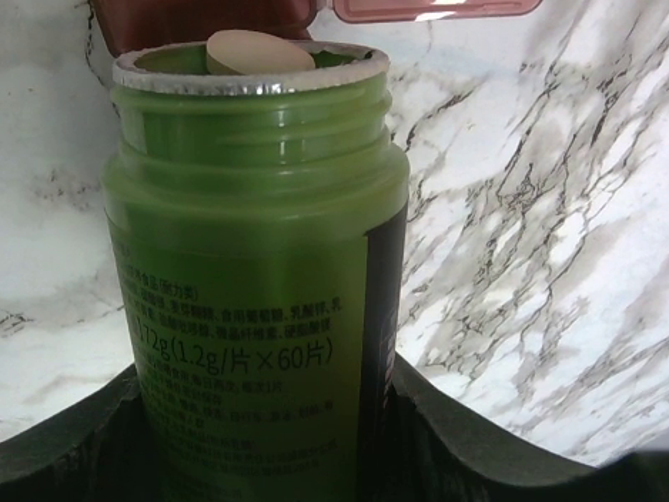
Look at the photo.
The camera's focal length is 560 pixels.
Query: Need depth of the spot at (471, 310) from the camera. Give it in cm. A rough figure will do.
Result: Roughly 26 cm.
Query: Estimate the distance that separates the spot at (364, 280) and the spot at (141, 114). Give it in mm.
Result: Roughly 38 mm.
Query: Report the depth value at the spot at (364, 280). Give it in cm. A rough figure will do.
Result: Roughly 8 cm.
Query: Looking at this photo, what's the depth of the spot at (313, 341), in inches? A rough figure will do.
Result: Roughly 3 in.
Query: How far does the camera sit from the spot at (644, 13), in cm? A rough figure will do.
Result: Roughly 16 cm.
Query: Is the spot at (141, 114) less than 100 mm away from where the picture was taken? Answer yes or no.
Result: Yes.
